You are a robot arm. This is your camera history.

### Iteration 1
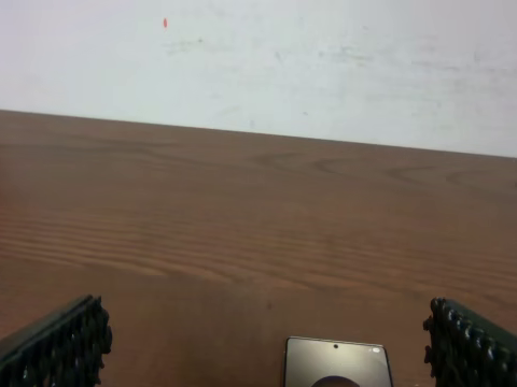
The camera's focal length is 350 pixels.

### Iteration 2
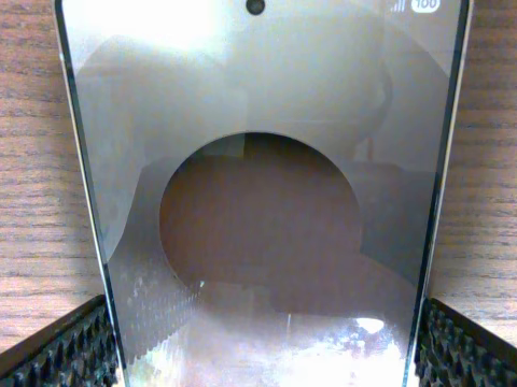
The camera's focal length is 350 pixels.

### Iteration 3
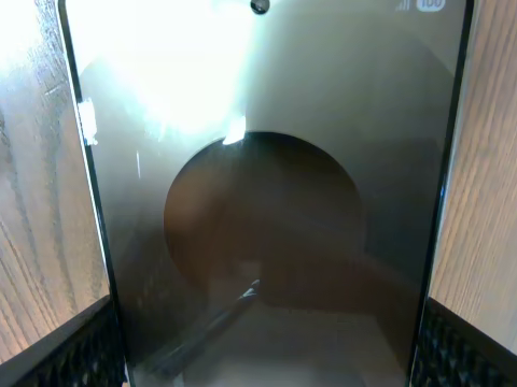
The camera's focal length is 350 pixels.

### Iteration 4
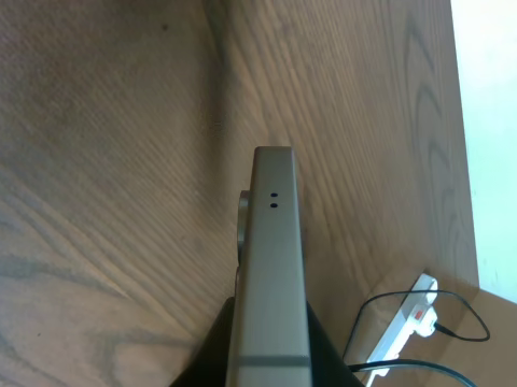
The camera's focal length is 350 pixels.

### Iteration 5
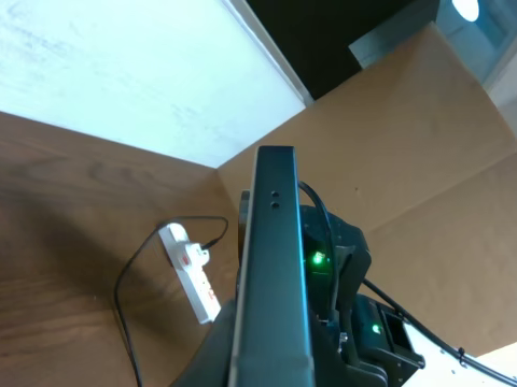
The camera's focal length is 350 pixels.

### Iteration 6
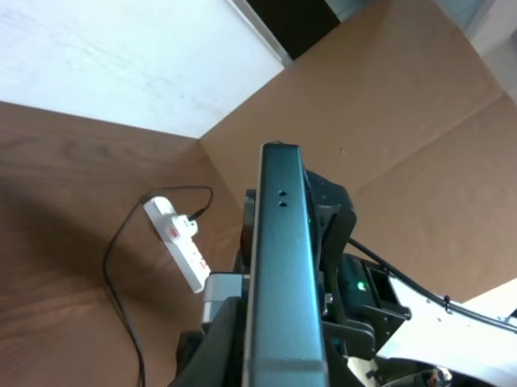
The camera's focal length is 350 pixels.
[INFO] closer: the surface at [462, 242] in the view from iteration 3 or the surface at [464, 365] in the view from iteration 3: the surface at [464, 365] in the view from iteration 3
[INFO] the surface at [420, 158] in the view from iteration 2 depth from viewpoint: 3 in
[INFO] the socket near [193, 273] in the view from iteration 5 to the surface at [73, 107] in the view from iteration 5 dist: 14 in
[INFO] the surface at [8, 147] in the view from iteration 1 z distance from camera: 21 in
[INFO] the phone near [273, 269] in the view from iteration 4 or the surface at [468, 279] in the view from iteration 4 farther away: the surface at [468, 279] in the view from iteration 4
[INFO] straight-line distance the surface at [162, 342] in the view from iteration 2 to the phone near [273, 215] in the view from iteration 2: 2 in
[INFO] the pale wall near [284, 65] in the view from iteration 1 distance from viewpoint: 22 in
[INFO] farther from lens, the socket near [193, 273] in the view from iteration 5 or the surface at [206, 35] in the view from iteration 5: the socket near [193, 273] in the view from iteration 5
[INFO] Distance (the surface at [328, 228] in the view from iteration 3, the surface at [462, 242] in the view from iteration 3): 12 in
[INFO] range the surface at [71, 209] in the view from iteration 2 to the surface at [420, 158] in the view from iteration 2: 3 in
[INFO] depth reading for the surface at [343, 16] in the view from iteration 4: 13 in
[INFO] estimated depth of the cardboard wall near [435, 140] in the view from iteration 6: 35 in
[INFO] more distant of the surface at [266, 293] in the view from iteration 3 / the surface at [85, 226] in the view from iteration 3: the surface at [85, 226] in the view from iteration 3
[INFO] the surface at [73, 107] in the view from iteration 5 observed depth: 24 in
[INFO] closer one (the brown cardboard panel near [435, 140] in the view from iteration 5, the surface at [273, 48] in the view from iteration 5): the surface at [273, 48] in the view from iteration 5
